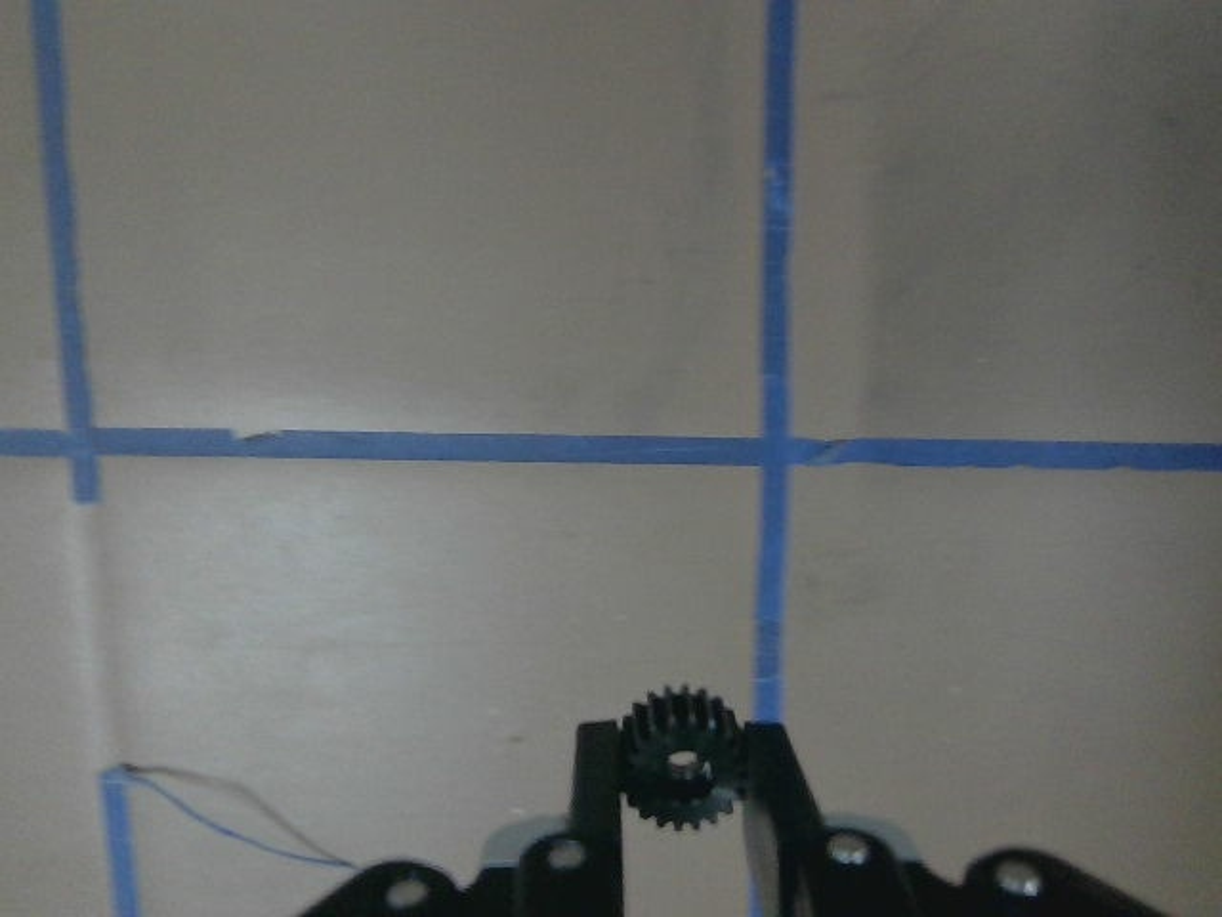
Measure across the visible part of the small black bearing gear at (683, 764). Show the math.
Physical size ≈ 2.2 cm
Endpoints: (679, 692), (688, 824)
Size in the image = √((688 - 679)² + (824 - 692)²) = 132 px
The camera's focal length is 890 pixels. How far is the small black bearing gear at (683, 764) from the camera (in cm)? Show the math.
Distance from the camera = focal length × physical size / size in the image = 890 × 2.2 / 132 = 14.8 cm
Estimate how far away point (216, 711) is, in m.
0.332
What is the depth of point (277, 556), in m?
0.322
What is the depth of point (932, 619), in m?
0.324
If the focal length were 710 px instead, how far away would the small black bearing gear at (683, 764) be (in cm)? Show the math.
Distance from the camera = focal length × physical size / size in the image = 710 × 2.2 / 132 = 11.8 cm
